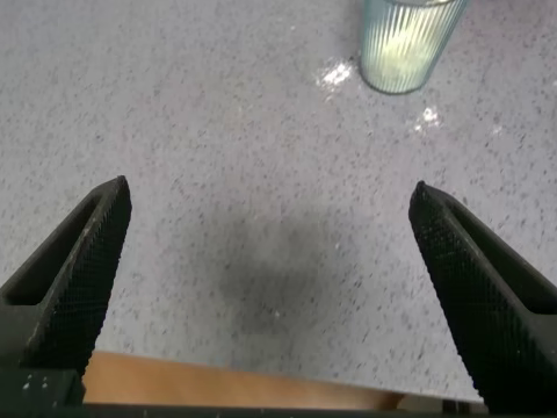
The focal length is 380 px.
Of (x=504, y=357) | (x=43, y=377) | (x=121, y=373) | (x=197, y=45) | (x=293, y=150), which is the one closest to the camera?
(x=43, y=377)

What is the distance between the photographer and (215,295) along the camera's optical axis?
0.323m

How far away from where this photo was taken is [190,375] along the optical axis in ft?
0.985

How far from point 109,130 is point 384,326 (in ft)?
1.134

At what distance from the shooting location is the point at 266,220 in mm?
348

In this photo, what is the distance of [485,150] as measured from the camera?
0.358 meters

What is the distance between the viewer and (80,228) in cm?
9.0

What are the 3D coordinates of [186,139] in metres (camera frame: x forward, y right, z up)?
(0.393, -0.099, 0.074)

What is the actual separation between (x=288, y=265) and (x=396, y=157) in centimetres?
14.4

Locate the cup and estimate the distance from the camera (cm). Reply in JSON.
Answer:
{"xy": [404, 44], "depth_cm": 33.0}

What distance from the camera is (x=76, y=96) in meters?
0.435

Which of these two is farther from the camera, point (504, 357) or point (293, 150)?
point (293, 150)

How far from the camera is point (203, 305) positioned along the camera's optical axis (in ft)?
1.050

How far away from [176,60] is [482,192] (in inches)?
13.91

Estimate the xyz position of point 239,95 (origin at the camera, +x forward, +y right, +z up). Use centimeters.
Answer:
(41.0, -4.3, 12.5)

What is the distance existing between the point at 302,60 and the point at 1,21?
46.2 centimetres

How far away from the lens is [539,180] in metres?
0.342
